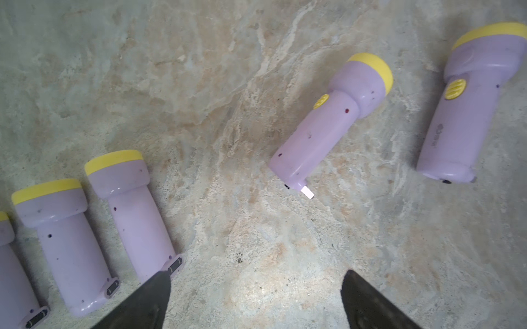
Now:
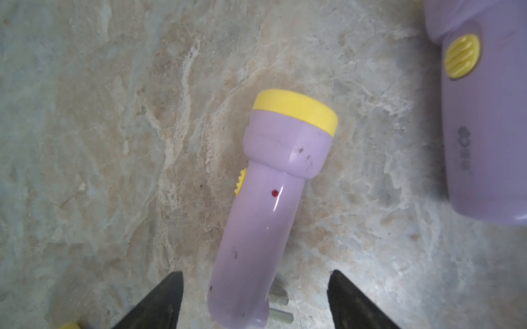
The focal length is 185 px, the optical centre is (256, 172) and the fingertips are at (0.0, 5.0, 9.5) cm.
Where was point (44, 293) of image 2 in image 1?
[111, 126]
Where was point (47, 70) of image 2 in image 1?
out of view
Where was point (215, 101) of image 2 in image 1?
[310, 48]
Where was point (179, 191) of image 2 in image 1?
[261, 96]
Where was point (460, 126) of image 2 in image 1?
[440, 123]
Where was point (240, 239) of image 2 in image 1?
[316, 129]
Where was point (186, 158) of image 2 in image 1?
[275, 76]
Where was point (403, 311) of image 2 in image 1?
[368, 220]
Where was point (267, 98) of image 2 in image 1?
[364, 56]
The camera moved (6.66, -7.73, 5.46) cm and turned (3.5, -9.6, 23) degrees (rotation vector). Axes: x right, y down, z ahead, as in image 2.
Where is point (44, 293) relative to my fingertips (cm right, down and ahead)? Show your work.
Same point in image 1: (111, 126)
Lens distortion: small
Without the rotation = (111, 126) rotated by (-3.5, 9.6, -23) degrees = (152, 189)
Parallax in x = 152 - 44 = 108 px
Pixels from centre = 152 - 256 = -104 px
Depth = (focal length × move right - pixels from centre × move ahead) / parallax = (185 × 6.66 - (-104) × 5.46) / 108 = (1232.1 - (-567.84)) / 108 = 1799.94 / 108 = 16.7 cm
Right of the camera ≈ -19.4 cm
Down from the camera ≈ 10.3 cm
From the fingertips = (right, down, depth) - fingertips = (-19.4, 10.3, 16.7) - (0.0, 5.0, 9.5) = (-19.4, 5.3, 7.2) cm
Between the fingers? no
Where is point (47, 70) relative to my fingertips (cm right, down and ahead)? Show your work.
Same point in image 1: out of view, so can't triangulate
Estimated depth ≈ 15.9 cm
Right of the camera ≈ -18.0 cm
Down from the camera ≈ -8.3 cm
From the fingertips = (right, down, depth) - fingertips = (-18.0, -8.3, 15.9) - (0.0, 5.0, 9.5) = (-18.0, -13.3, 6.4) cm
Between the fingers? no
